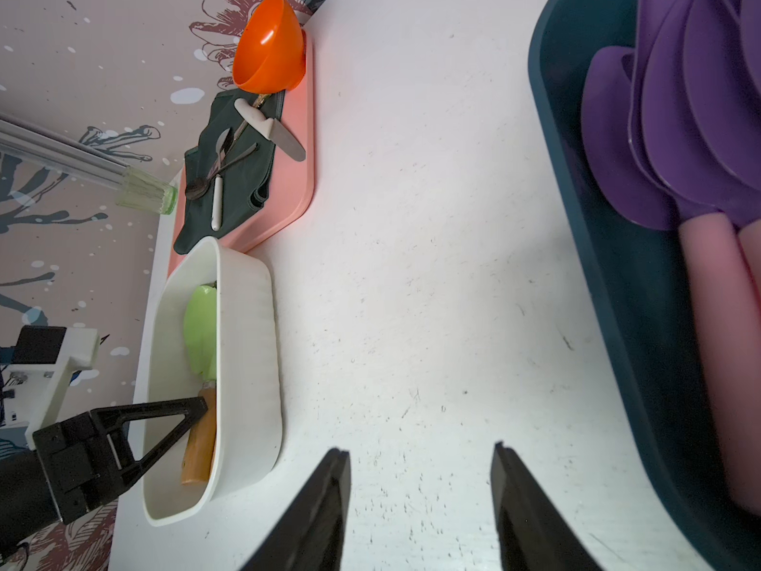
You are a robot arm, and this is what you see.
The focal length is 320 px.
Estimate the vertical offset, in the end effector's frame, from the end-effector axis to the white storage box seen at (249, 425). In the gripper frame, the vertical correction needed to align with the white storage box seen at (249, 425) is 5.6 inches down.
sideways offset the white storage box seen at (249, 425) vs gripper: I need to move sideways to line up with the white storage box seen at (249, 425), and the move is 5.7 inches to the left.
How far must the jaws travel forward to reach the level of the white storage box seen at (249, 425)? The approach-axis offset between the TCP and the white storage box seen at (249, 425) is 5.2 inches.
